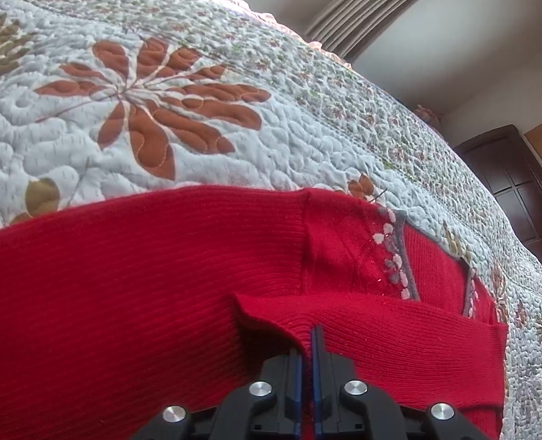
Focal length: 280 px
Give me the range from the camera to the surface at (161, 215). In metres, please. 0.136 m
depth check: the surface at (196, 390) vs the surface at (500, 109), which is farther the surface at (500, 109)
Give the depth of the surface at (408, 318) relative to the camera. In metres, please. 0.191 m
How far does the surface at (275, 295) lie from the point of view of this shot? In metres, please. 0.164 m
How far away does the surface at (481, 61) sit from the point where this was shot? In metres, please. 1.400 m
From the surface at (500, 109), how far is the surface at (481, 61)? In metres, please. 0.405 m
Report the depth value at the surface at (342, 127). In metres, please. 0.297 m
